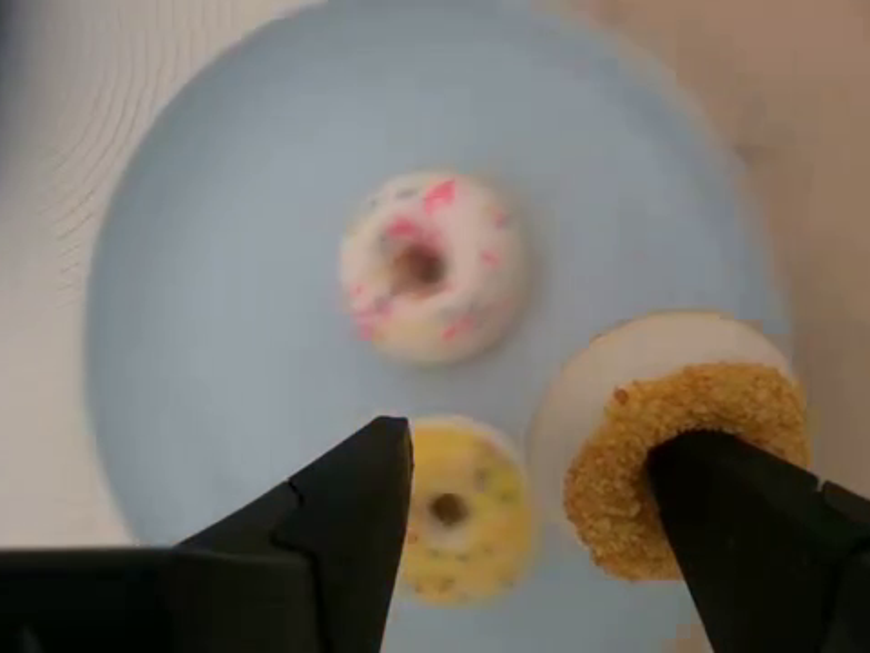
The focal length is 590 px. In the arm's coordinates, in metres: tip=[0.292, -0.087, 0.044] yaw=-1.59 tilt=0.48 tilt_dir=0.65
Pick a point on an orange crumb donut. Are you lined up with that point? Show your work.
Orange crumb donut: pixel (618, 468)
Spot straight below the gripper: (530, 430)
Offset right in the image ≈ 0.017 m
Offset up in the image ≈ -0.005 m
Image right, in the arm's axes = (cos(yaw), sin(yaw)) = (cos(-1.59), sin(-1.59)) = (-0.019, -1.000)
Image up, in the arm's axes = (-sin(yaw), cos(yaw)) = (1.000, -0.019)
Move = offset right × image right + offset up × image up = 0.017 × (-0.019, -1.000) + (-0.005) × (1.000, -0.019) = (-0.005, -0.017) m
Target = tip + move = (0.292, -0.087) + (-0.005, -0.017) = (0.287, -0.104) m
Distance to move = √((-0.005)² + (-0.017)²) = 0.018 m
Lined up (within 0.02 m)? 0.018 < 0.02, so yes
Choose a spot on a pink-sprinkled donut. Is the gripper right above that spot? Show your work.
Pink-sprinkled donut: pixel (419, 267)
Spot straight below the gripper: (530, 430)
Offset right in the image ≈ -0.036 m
Offset up in the image ≈ 0.035 m
Image right, in the arm's axes = (cos(yaw), sin(yaw)) = (cos(-1.59), sin(-1.59)) = (-0.019, -1.000)
Image up, in the arm's axes = (-sin(yaw), cos(yaw)) = (1.000, -0.019)
Move = offset right × image right + offset up × image up = -0.036 × (-0.019, -1.000) + 0.035 × (1.000, -0.019) = (0.036, 0.035) m
Target = tip + move = (0.292, -0.087) + (0.036, 0.035) = (0.328, -0.052) m
Distance to move = √(0.036² + 0.035²) = 0.050 m
Lined up (within 0.02 m)? 0.050 ≥ 0.02, so no
